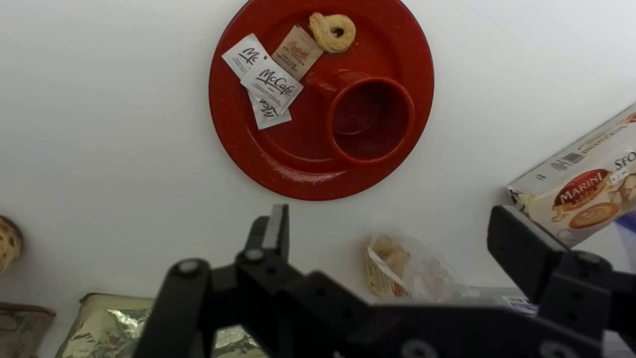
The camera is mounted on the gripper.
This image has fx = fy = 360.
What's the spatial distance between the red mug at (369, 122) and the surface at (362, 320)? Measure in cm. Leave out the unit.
38.7
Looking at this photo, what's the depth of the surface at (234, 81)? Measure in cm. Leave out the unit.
40.0
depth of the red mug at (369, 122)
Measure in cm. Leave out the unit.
45.2
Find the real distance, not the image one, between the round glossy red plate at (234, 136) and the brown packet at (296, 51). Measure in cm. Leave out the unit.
11.9
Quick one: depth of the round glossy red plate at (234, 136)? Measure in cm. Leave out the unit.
42.4
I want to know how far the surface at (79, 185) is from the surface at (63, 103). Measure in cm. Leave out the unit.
9.8
